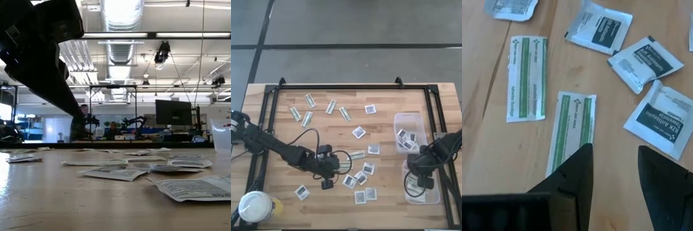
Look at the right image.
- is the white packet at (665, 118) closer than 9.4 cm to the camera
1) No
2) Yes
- 1
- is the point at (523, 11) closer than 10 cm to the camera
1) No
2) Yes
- 1
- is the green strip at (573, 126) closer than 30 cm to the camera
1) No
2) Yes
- 2
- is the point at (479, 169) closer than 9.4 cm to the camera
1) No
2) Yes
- 1
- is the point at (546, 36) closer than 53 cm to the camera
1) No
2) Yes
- 2
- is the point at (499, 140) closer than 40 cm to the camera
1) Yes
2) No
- 1
